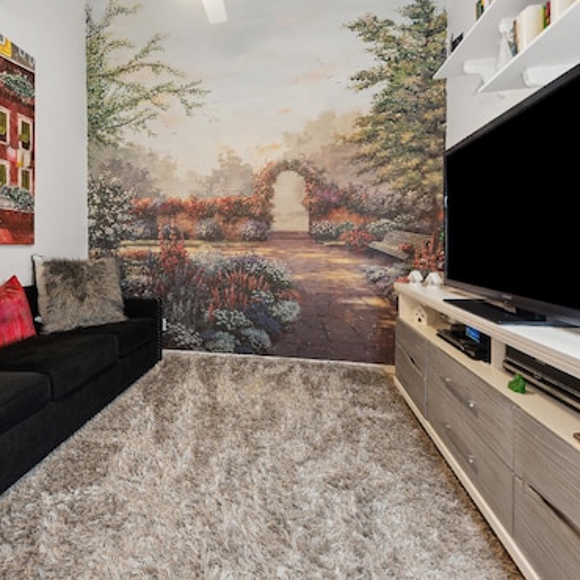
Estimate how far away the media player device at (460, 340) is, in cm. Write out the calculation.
Opposite edges: (438, 330), (489, 361)
Physical span ≈ 26.1 cm
Apparent span = √((489 − 438)² + (361 − 330)²) = 60 px
Focal length ≈ 430 px
Depth = focal length × physical span ÷ apparent span = 430 × 26.1 ÷ 60 = 187.1 cm
